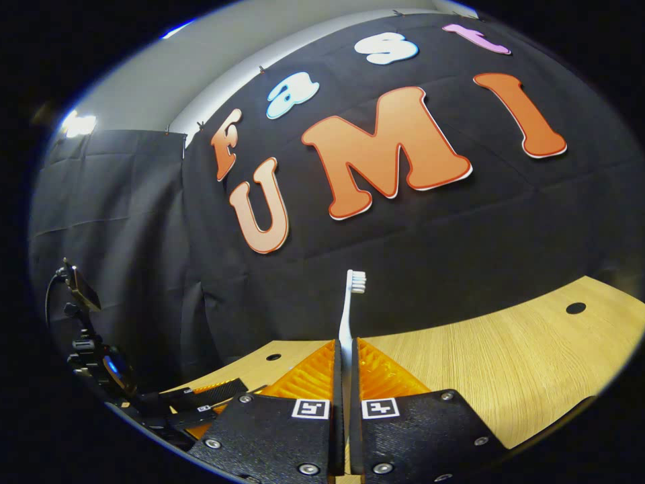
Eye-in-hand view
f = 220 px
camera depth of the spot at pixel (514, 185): 303 millimetres
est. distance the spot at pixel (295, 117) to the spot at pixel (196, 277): 874 millimetres
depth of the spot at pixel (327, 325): 619 millimetres
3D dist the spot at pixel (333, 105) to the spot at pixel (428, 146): 315 millimetres
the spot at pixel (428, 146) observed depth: 392 millimetres
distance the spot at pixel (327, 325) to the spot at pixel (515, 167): 706 millimetres
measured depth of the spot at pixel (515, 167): 291 millimetres
